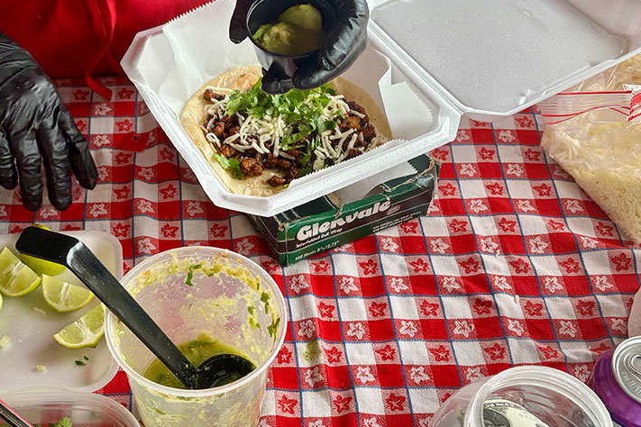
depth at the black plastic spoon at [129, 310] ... 65 cm.
